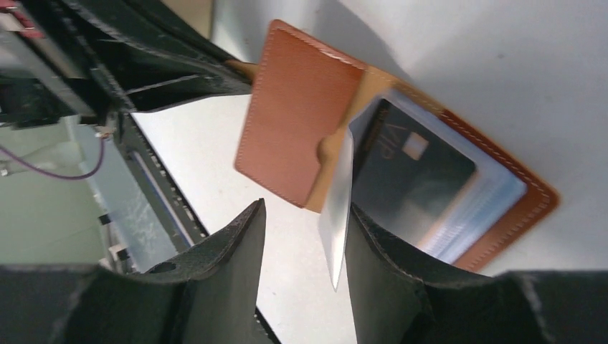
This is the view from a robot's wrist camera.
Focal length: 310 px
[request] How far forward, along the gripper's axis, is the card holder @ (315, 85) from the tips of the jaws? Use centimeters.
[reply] Looks like 6.0 cm.
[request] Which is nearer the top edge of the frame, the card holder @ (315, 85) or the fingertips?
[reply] The card holder @ (315, 85) is closer to the top edge than the fingertips.
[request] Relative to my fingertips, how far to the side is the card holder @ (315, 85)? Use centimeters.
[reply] It comes to 0.7 cm to the right.
